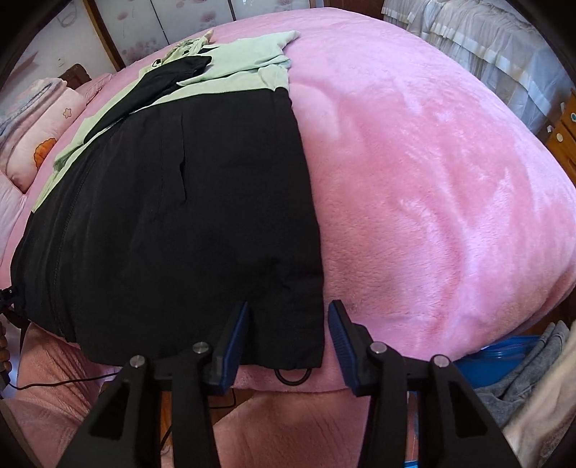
Q: Along the viewing direction, how far away is the spot at pixel (188, 262) in cm?
A: I'd estimate 12.3 centimeters.
Q: what is distance of the spot at pixel (139, 195) to the camera
Answer in cm.
A: Its depth is about 14.5 centimeters.
Q: How far back from the lens is the spot at pixel (454, 243) in cm?
A: Roughly 10.4 centimeters.
Q: Tell me the distance from the camera to the spot at pixel (468, 289). Answer in cm.
A: The camera is 9.2 centimeters from the spot at pixel (468, 289).
Q: Tell me how far into the scene the spot at pixel (299, 359) sits, measured from the camera. Answer in cm.
A: Around 10.2 centimeters.
Q: Estimate how far from the lens the spot at pixel (256, 196) is. Answer in cm.
A: Depth: 13.0 centimeters.
Q: How far does the spot at pixel (160, 137) lie from the point of view of this shot in cm?
A: Looks like 16.7 centimeters.
Q: What is the Euclidean distance between the spot at pixel (256, 196) and the spot at pixel (454, 243) in cm?
A: 12.5 centimeters
